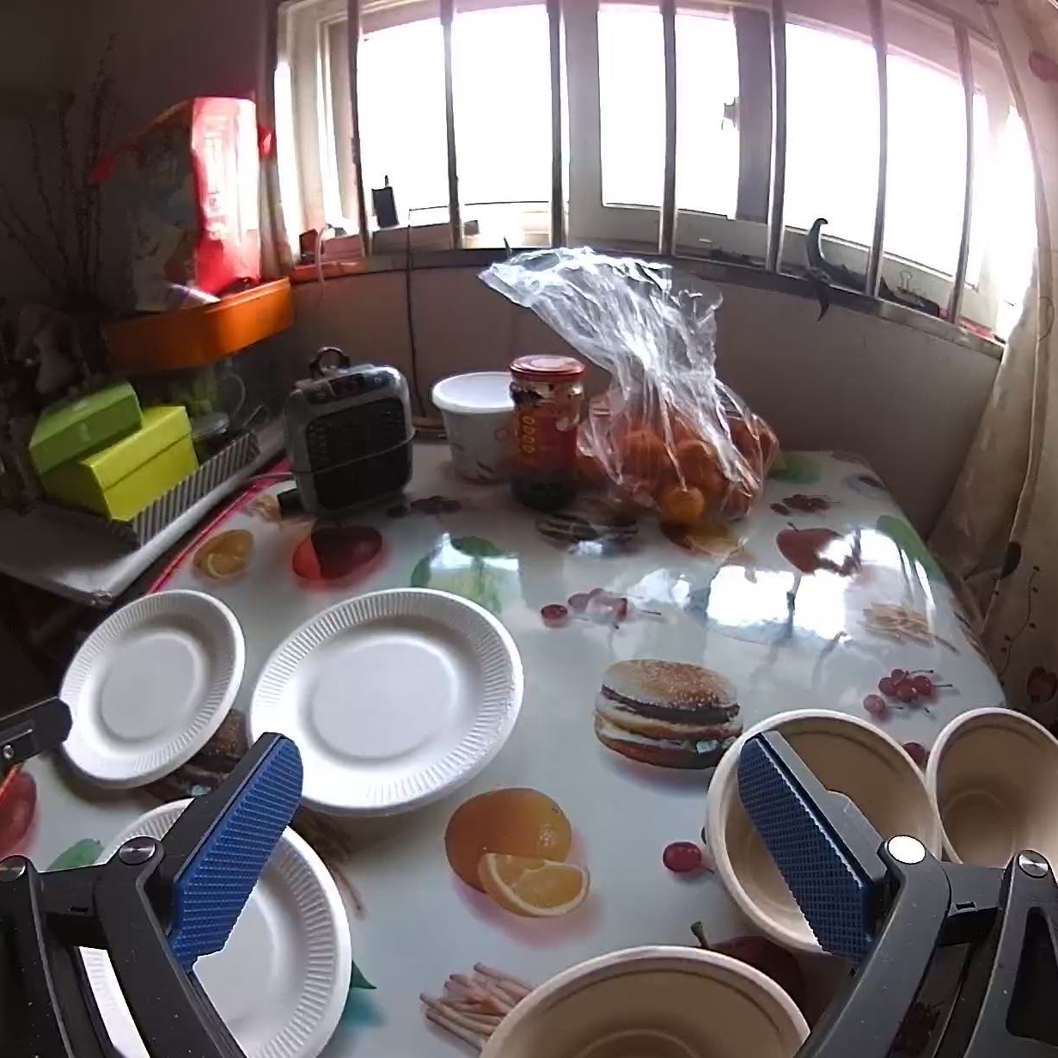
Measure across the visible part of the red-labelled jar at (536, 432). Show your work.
Real span ≈ 5.6 cm
Edges: (513, 432), (577, 432)
Span in the image = 577 - 513 = 64 px
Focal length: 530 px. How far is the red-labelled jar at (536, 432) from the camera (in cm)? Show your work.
Depth = focal length · real span / span in the image = 530 · 5.6 / 64 = 46.4 cm
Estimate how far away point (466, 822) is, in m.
0.263
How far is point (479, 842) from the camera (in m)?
0.253
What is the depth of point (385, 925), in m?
0.216
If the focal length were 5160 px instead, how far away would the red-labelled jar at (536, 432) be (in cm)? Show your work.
Depth = focal length · real span / span in the image = 5160 · 5.6 / 64 = 451.5 cm
